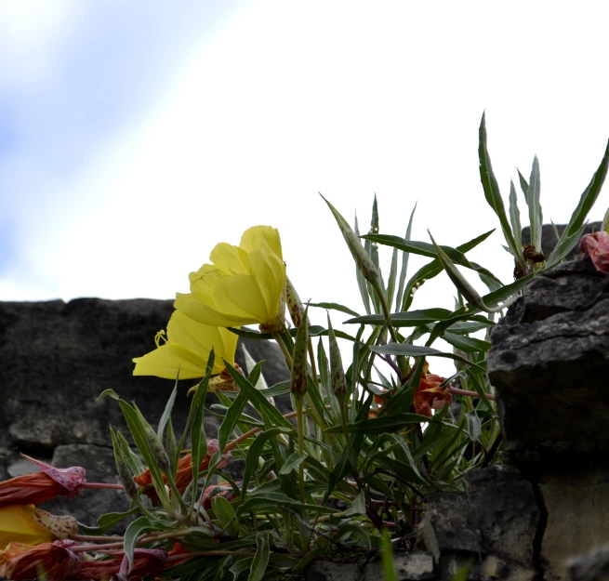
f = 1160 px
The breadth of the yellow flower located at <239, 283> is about 7 centimetres.
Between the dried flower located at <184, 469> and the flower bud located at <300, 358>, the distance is 14 centimetres.
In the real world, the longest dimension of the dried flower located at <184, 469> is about 6 centimetres.
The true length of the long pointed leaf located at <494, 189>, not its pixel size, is 10 centimetres.
